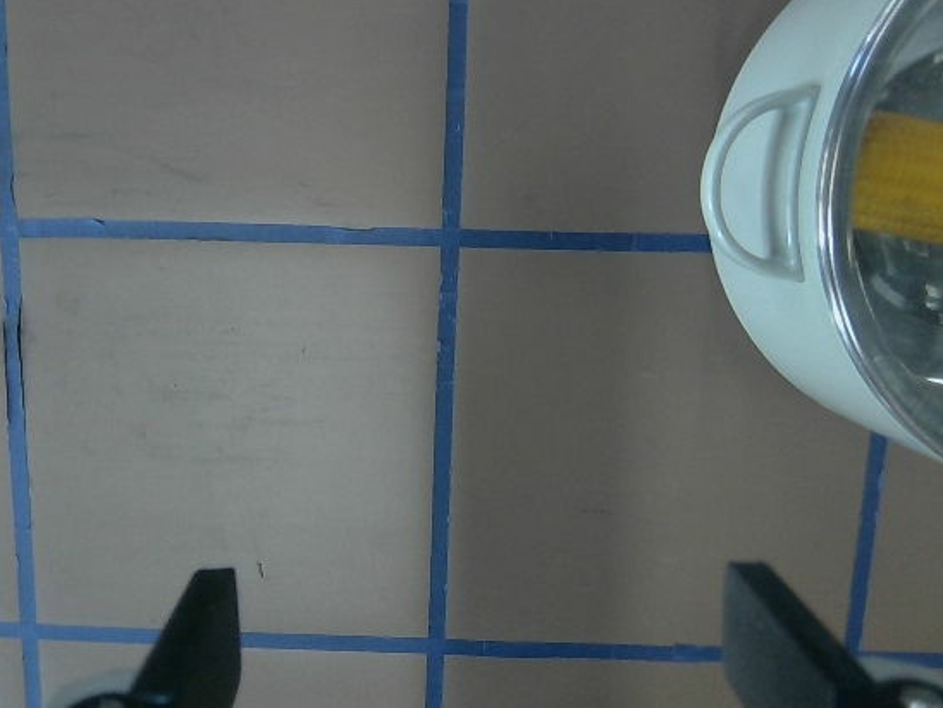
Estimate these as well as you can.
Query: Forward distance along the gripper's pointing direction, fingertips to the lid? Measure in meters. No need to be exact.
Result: 0.18 metres.
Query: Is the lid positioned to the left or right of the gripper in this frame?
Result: Right.
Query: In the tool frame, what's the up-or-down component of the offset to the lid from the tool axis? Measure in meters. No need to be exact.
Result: Up by 0.08 metres.
